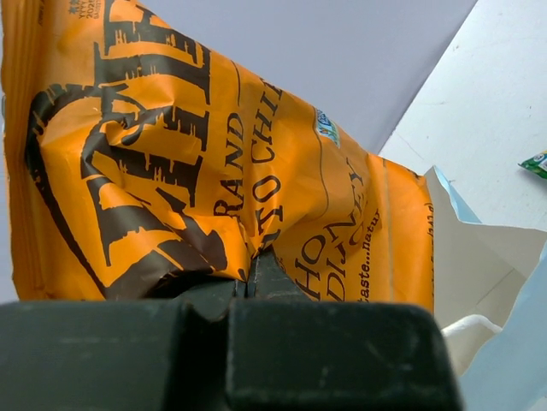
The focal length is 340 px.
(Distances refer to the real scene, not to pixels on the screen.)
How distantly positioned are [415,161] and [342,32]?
0.857 ft

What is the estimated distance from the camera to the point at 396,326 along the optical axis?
1.26 inches

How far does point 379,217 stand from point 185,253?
142 mm

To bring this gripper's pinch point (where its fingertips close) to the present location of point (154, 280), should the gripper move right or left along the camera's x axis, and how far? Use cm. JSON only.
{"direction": "left", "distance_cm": 2.3}

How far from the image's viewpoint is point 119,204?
9.2cm

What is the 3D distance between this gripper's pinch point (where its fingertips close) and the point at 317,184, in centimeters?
3.9

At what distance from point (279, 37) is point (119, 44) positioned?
469mm

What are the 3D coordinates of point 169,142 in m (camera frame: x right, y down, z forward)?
(-0.031, -0.021, 0.108)

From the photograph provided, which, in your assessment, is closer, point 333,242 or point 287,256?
point 287,256

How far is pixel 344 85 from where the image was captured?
23.87 inches

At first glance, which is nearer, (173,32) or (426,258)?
(173,32)

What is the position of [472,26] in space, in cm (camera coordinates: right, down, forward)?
(40.3, -35.7, 65.2)

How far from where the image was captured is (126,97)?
0.109m

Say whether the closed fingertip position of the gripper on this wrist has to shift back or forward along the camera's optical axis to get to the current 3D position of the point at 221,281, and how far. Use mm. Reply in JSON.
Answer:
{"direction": "back", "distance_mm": 55}

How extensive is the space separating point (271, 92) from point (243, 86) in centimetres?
2.0

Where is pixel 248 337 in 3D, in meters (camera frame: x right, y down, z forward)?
(-0.002, 0.012, 0.032)

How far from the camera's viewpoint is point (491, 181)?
49.7 centimetres

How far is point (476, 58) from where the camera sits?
61.4 centimetres

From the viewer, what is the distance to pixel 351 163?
0.619 ft

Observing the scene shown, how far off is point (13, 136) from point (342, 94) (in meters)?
0.586

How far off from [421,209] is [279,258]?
0.390ft

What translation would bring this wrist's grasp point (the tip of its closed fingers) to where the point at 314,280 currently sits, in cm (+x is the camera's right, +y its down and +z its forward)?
(2.7, 1.6, 0.4)

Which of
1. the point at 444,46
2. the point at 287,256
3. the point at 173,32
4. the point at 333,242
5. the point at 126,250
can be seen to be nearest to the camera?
the point at 126,250

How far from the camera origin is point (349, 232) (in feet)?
0.566

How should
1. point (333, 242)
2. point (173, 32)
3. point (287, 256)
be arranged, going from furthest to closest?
1. point (333, 242)
2. point (287, 256)
3. point (173, 32)

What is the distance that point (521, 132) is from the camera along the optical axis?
1.625ft

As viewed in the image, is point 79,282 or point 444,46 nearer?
point 79,282
